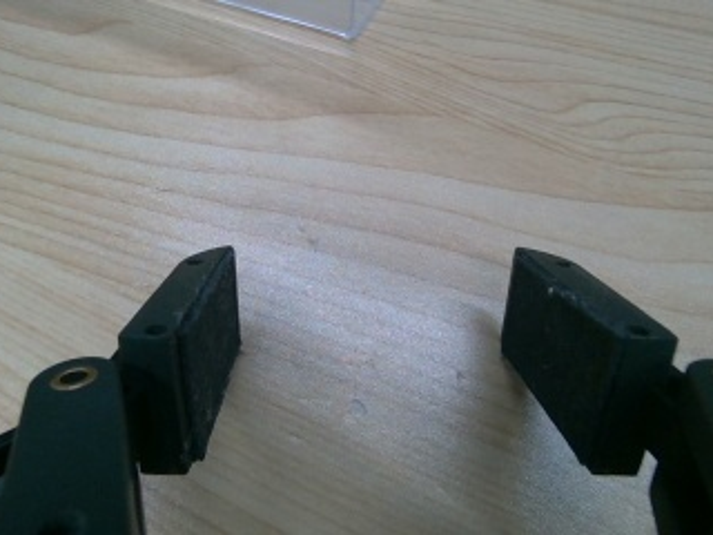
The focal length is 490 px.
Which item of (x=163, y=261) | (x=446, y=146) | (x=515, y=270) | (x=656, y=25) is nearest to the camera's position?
(x=515, y=270)

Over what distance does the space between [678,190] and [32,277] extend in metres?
0.17

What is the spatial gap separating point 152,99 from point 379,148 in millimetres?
71

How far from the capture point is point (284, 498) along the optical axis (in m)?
0.09

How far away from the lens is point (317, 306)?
4.46 inches

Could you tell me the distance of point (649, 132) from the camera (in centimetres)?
14.7

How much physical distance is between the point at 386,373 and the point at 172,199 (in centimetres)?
7.2

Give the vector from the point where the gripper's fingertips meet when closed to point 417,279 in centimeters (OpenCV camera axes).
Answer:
(1.1, -0.3, 0.6)

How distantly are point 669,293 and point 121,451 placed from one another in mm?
124

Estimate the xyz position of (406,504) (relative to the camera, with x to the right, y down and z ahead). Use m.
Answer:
(0.010, 0.046, 0.094)

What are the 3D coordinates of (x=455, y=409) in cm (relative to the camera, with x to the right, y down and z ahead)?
(2.1, 3.0, 10.3)

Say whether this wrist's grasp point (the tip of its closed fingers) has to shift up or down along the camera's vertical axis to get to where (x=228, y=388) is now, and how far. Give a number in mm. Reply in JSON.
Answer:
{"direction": "down", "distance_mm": 20}

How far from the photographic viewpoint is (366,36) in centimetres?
16.2

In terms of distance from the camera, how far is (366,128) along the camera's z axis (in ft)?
0.46

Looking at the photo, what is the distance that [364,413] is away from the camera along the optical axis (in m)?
0.10

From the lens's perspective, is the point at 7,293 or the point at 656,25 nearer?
the point at 7,293

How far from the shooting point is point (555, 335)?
8.0cm

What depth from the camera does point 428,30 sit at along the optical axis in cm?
16.5

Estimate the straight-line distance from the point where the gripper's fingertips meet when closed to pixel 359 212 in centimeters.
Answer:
2.5

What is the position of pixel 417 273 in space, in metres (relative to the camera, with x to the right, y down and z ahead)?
(0.015, 0.001, 0.119)

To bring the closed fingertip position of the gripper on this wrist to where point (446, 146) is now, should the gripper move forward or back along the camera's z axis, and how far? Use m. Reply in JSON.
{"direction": "forward", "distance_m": 0.027}

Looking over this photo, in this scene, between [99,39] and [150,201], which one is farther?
[99,39]

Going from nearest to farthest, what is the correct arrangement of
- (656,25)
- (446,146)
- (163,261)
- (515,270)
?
1. (515,270)
2. (163,261)
3. (446,146)
4. (656,25)

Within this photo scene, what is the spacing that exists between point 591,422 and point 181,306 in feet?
0.20

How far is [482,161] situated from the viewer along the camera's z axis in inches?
5.42

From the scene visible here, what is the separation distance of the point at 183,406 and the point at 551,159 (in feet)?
0.39
